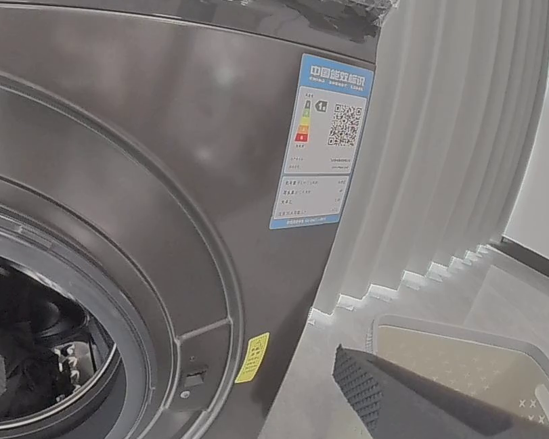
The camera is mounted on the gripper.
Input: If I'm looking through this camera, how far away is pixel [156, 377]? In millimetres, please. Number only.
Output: 249
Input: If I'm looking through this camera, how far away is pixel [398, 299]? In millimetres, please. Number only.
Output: 1411
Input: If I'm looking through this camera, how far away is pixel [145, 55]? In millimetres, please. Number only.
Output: 143
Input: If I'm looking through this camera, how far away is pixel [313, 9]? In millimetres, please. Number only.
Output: 181
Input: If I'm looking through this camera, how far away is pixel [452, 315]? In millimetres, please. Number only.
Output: 1381
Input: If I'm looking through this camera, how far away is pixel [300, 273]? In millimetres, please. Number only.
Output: 272
